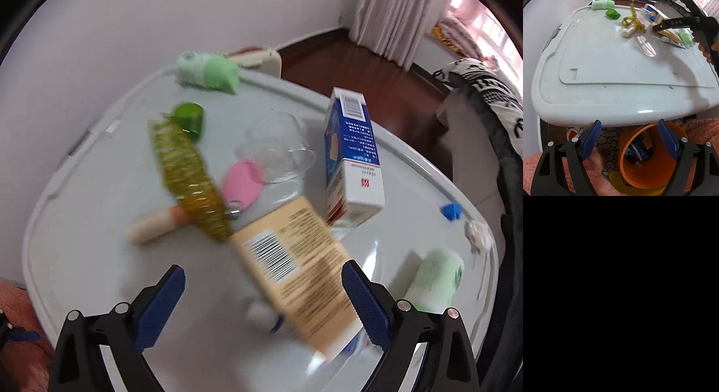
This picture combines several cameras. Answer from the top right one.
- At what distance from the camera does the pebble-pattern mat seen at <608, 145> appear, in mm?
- Approximately 439 mm
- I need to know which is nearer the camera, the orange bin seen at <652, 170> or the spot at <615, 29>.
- The spot at <615, 29>
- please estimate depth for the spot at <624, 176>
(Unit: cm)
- Approximately 18.0 cm
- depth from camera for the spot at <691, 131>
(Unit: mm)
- Approximately 284 mm
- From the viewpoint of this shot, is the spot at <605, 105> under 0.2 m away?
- Yes
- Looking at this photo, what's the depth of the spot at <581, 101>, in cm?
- Approximately 14.3 cm
